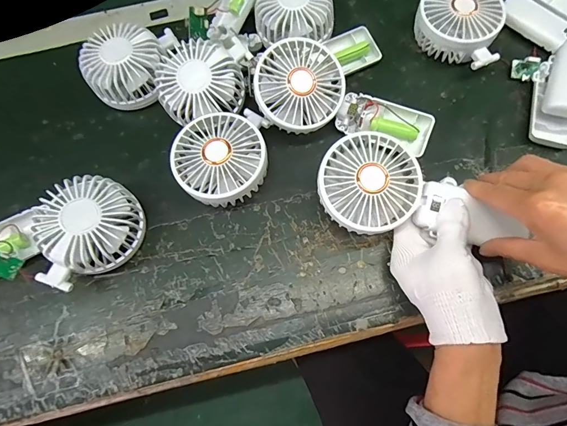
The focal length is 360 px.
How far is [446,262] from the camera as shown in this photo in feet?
0.856

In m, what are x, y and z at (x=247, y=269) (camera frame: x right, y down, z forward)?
(-0.033, 0.053, 0.340)

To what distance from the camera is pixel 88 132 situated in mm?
401

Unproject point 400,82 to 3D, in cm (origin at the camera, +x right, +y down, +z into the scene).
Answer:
(13.1, -14.6, 39.6)

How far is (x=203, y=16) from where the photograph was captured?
37.0 cm

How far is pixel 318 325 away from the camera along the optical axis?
31.8cm

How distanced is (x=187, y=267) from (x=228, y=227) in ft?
0.176

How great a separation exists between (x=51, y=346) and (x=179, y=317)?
117 millimetres

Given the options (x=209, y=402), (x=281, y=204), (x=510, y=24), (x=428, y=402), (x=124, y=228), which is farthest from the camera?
(x=209, y=402)

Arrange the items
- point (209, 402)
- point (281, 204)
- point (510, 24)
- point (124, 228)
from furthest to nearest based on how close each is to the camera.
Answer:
1. point (209, 402)
2. point (510, 24)
3. point (281, 204)
4. point (124, 228)

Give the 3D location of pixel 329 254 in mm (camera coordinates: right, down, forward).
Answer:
(44, 39, 339)

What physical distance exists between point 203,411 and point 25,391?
0.770 metres

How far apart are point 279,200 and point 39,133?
28.1 cm

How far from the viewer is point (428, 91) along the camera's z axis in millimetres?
388

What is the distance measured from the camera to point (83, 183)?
33.2cm

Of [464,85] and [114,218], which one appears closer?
[114,218]

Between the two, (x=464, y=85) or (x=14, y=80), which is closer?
(x=464, y=85)

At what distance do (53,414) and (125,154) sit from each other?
0.814ft

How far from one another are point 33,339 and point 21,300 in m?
0.042

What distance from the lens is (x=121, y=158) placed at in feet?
1.275

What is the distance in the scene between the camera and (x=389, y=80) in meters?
0.397

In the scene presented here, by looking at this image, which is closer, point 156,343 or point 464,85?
point 156,343

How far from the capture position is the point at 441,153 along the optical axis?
14.23 inches
